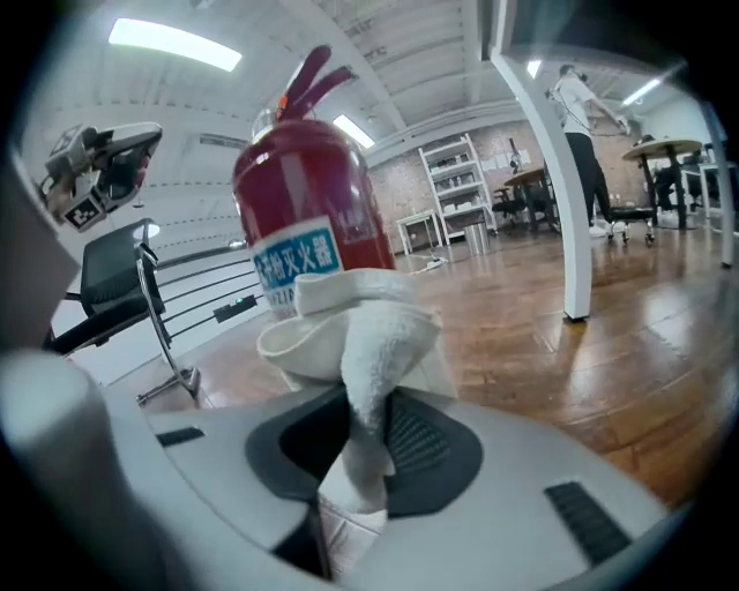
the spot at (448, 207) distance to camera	121.7 inches
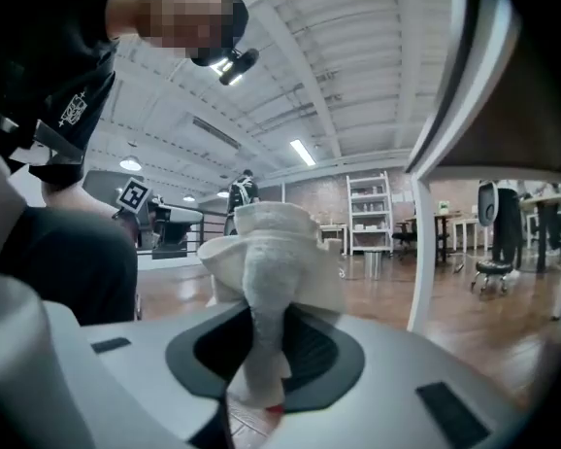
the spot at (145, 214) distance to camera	11.3 inches
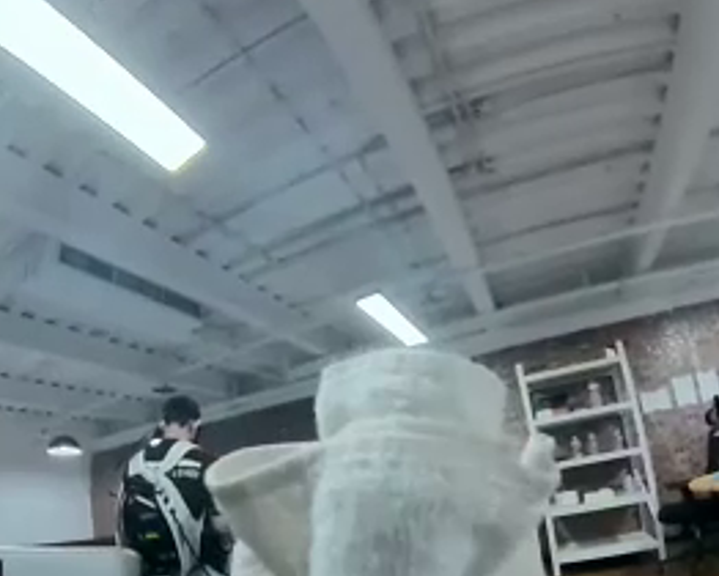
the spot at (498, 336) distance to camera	177.3 inches
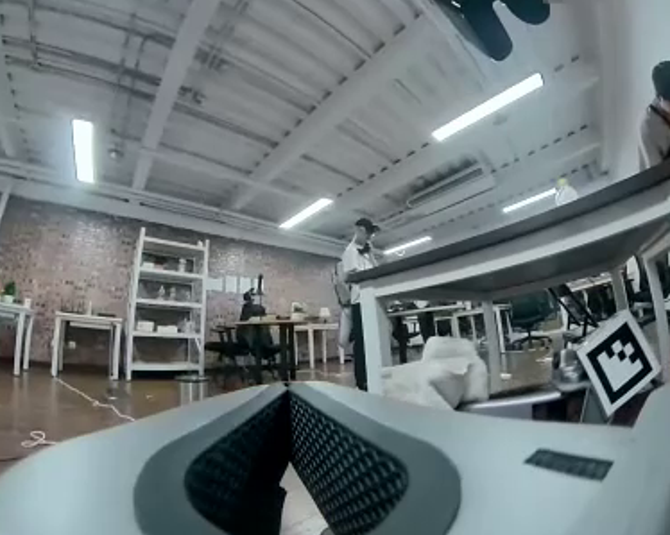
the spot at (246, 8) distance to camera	61.0 inches
